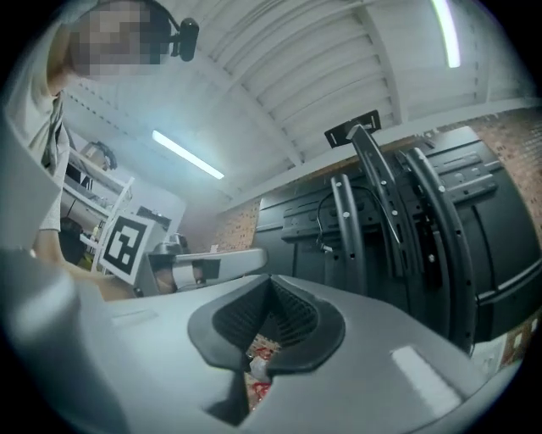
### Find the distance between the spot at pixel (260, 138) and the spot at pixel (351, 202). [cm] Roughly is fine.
The distance is about 168 centimetres.

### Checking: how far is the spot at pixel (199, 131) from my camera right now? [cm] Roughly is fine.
150 centimetres, roughly.

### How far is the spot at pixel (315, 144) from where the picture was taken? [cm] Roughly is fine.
I'd say 156 centimetres.

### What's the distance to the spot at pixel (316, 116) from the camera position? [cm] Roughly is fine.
122 centimetres.

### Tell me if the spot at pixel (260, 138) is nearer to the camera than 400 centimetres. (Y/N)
Y.

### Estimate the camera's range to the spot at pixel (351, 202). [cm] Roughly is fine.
That's 27 centimetres.

